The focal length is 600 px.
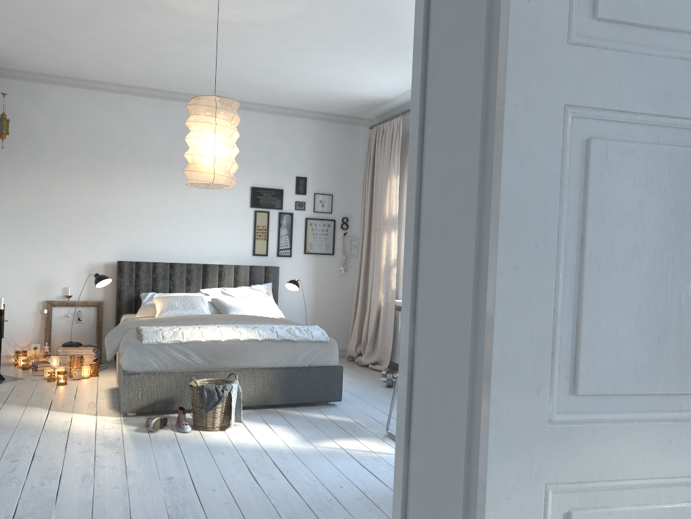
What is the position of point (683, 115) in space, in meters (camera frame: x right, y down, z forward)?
(0.67, -0.31, 1.18)

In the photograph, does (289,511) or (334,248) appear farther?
(334,248)

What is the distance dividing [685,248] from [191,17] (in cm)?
390

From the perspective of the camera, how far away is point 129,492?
9.52ft

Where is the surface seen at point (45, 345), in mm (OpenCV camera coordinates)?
(-2942, 736, 5868)

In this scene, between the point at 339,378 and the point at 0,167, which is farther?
the point at 0,167

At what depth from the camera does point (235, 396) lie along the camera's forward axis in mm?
4030

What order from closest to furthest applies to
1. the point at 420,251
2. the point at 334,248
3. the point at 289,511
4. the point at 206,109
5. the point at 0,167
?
the point at 420,251 < the point at 289,511 < the point at 206,109 < the point at 0,167 < the point at 334,248

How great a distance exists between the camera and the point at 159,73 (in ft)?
18.4

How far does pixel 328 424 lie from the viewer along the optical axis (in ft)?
13.8

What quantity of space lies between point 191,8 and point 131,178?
2557mm

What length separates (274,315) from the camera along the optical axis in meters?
6.29

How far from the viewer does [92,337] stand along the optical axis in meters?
6.09

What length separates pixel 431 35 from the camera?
4.45 ft

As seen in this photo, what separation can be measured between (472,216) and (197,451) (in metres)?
2.87

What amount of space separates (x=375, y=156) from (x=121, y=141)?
2.67 meters

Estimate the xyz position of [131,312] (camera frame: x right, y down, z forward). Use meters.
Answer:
(-2.17, 0.43, 6.07)

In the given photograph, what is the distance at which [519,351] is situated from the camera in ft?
3.67

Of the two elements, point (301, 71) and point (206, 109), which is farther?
point (301, 71)

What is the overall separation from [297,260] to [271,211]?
2.08ft

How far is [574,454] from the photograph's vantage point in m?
1.15

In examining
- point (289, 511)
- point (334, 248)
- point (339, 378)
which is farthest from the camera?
point (334, 248)

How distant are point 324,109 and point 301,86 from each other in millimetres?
866
